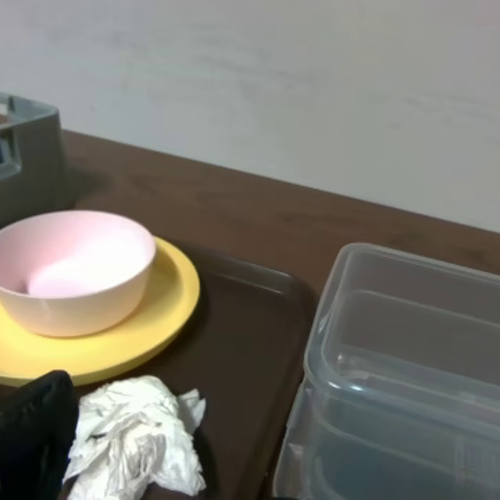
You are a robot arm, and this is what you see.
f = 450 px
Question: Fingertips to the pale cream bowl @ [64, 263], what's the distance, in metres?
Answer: About 0.328 metres.

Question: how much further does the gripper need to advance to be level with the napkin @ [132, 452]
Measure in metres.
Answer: The napkin @ [132, 452] is 0.091 metres ahead.

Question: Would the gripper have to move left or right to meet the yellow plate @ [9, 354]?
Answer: Should be left.

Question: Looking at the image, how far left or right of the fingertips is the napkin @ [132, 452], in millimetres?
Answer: Should be 82 millimetres to the left.

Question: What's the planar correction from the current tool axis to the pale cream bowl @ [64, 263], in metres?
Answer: Move 0.187 metres to the left and 0.091 metres down.

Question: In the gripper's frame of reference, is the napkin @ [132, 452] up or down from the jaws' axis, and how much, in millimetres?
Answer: The gripper's vertical error to the napkin @ [132, 452], expressed in its own frame, is 116 millimetres down.

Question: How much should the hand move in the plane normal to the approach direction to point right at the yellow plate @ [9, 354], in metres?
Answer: The in-plane displacement from the gripper axis to the yellow plate @ [9, 354] amounts to 0.188 metres to the left and 0.115 metres down.

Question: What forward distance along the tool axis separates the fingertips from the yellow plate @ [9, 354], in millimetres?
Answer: I'd say 165 millimetres.

